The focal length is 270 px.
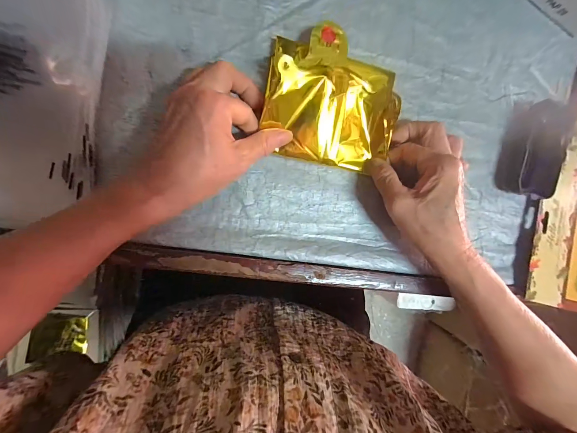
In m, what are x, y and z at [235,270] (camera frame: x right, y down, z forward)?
(-0.052, 0.054, 0.272)

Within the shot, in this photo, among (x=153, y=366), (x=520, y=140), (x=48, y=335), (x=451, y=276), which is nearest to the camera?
(x=153, y=366)

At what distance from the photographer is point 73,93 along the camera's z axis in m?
0.25

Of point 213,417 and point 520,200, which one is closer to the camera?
point 213,417

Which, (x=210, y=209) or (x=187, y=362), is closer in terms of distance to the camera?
(x=187, y=362)

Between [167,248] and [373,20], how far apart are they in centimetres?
32.7

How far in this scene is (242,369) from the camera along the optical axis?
0.22 metres

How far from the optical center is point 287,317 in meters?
0.31

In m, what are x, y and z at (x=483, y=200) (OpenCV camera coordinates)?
(0.238, -0.019, 0.329)

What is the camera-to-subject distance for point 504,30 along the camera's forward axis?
12.70 inches

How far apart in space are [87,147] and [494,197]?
446mm

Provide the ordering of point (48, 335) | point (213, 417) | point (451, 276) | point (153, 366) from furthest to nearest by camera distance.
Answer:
point (48, 335) → point (451, 276) → point (153, 366) → point (213, 417)

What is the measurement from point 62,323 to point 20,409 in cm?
61.1

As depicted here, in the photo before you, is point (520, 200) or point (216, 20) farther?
point (520, 200)

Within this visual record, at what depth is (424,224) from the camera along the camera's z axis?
245mm

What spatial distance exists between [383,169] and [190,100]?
188 mm

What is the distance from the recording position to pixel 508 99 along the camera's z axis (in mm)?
328

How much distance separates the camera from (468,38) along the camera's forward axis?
1.052 ft

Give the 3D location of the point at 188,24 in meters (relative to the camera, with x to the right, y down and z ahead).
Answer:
(-0.098, -0.188, 0.272)

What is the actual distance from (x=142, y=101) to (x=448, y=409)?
17.10 inches

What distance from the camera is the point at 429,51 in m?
0.31

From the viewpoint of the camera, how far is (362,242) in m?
0.31

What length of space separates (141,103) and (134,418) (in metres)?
0.26
